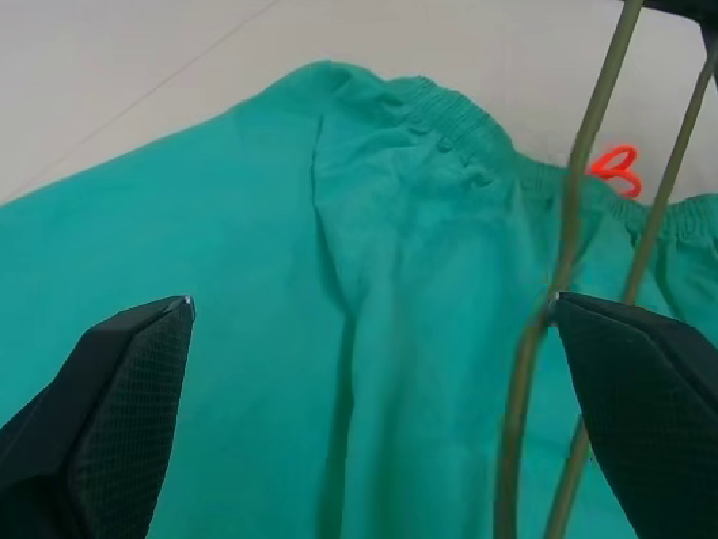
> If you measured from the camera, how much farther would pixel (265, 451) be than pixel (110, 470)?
110 mm.
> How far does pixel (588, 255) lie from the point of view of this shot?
254 mm.
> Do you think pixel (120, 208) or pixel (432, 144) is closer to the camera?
Pixel (120, 208).
